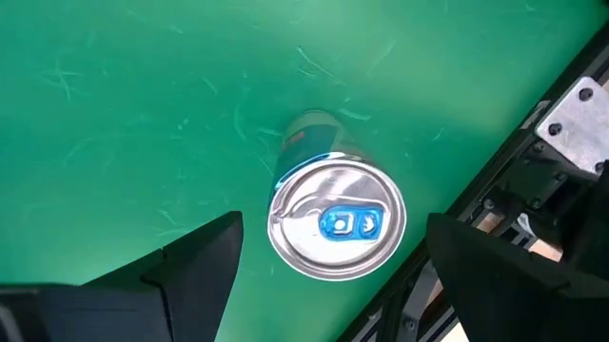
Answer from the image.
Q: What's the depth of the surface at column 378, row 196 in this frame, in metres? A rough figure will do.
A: 0.14 m
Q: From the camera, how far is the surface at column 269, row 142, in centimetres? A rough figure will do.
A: 24 cm
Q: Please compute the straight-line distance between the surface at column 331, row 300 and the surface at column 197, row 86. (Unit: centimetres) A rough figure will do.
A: 22 cm
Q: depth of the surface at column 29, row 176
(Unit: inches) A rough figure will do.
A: 10 in
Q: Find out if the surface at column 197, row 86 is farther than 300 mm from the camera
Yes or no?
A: No
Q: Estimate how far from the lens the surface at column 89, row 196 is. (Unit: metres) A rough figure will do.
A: 0.25 m
